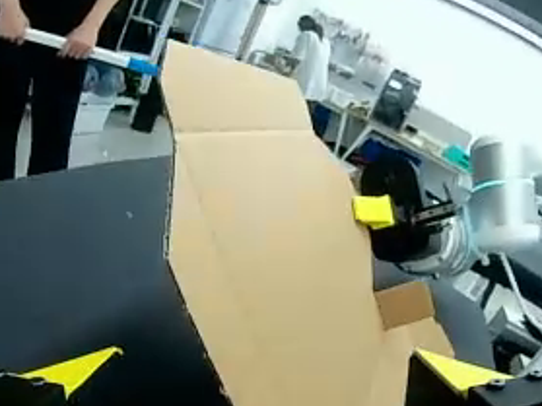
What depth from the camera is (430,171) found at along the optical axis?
4373 mm

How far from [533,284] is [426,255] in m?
1.061

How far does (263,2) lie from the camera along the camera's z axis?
394.1 centimetres

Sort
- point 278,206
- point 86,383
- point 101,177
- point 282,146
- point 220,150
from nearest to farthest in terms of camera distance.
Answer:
point 86,383 < point 220,150 < point 278,206 < point 282,146 < point 101,177

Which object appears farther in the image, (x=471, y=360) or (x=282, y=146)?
(x=471, y=360)

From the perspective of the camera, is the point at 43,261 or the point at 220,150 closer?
the point at 220,150

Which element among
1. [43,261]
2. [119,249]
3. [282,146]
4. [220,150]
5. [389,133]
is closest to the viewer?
[220,150]

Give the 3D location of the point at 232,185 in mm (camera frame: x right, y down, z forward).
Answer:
(-19, -9, 202)

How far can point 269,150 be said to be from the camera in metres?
0.251

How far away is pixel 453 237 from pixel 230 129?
0.372 m

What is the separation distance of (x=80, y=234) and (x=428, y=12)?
16.010 feet

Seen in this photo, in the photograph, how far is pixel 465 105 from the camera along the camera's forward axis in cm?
424.8

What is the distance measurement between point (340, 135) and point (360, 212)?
4.307m

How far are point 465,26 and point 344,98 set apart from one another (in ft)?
5.661

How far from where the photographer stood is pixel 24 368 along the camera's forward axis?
0.242 meters

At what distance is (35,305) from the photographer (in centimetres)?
30.2

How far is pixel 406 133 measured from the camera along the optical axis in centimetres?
439.7

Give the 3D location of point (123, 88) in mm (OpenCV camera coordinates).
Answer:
(-1305, -1020, 3375)

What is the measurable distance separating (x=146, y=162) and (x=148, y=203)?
15.8 centimetres

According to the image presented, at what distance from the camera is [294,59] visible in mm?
4452

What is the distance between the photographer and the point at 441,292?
0.689m

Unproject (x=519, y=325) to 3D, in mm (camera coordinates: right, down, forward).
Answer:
(1362, 664, 1878)

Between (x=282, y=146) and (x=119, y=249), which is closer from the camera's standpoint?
(x=282, y=146)
